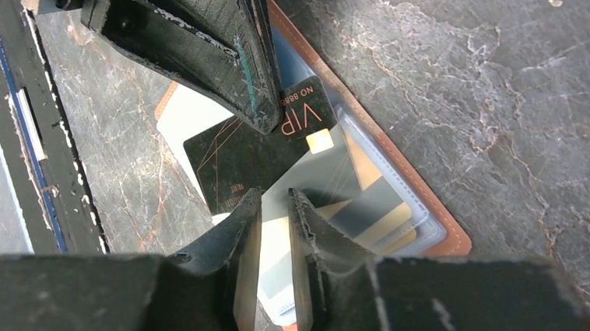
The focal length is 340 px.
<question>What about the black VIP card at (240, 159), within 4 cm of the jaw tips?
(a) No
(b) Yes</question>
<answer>(b) Yes</answer>
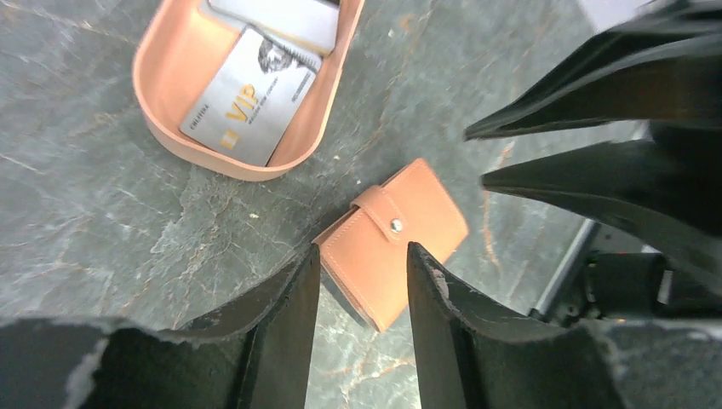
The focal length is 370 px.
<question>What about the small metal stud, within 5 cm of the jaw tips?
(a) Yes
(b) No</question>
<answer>(b) No</answer>
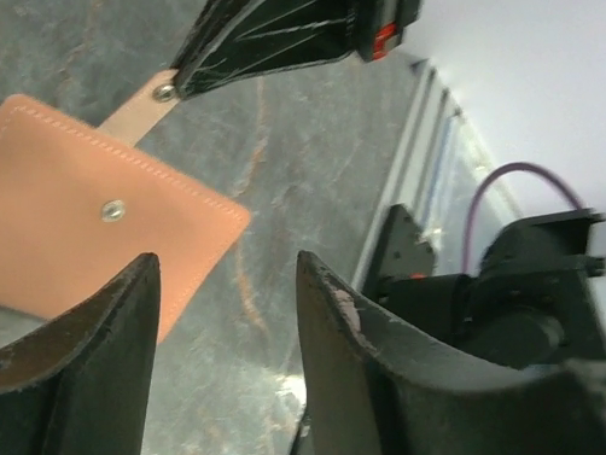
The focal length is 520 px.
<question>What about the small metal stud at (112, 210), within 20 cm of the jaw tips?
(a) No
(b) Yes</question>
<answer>(b) Yes</answer>
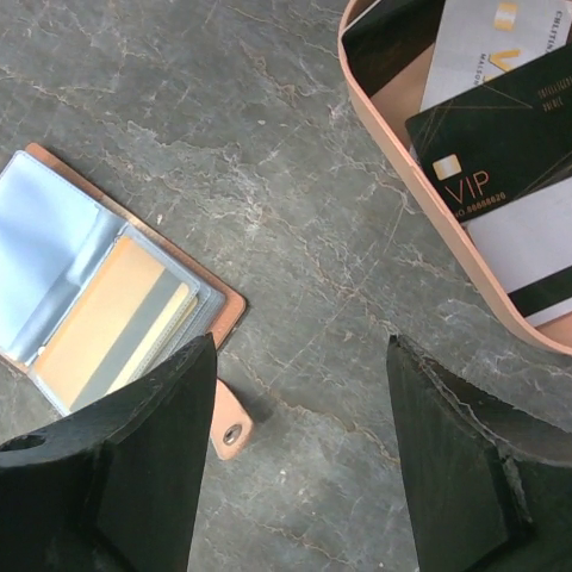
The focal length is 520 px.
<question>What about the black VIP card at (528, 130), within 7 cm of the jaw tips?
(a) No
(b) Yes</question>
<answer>(a) No</answer>
